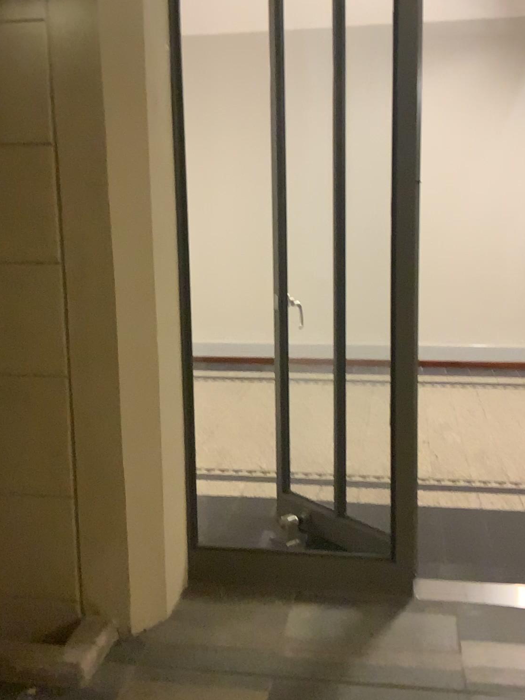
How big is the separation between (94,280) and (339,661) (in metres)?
1.48

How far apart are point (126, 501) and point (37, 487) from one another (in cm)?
32

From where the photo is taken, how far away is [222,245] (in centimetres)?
289

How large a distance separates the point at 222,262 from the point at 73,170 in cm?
69

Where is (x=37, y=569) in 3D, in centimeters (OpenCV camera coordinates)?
(-80, 78, 278)

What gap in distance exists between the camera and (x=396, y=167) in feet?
8.46

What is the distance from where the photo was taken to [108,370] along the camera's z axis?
258 cm

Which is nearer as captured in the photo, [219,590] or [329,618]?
[329,618]

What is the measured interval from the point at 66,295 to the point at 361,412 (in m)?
2.07

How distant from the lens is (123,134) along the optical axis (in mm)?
2487

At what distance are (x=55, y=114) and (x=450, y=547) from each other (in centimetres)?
234

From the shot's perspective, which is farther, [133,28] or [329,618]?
[329,618]

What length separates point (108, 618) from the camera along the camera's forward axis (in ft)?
8.97

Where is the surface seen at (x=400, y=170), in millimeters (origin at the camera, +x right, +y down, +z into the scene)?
(480, -623, 2582)

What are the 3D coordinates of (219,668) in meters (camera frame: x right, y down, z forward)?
(-0.14, 1.02, 2.51)

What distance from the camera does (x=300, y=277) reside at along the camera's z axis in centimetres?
348

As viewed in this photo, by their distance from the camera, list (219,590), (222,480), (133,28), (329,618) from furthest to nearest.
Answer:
(222,480) > (219,590) > (329,618) > (133,28)

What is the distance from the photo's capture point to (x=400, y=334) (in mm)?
2754

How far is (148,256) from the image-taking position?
8.49 ft

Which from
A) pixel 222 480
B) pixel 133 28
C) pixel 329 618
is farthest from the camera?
pixel 222 480

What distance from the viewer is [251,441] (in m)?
4.31

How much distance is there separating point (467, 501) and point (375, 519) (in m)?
0.60
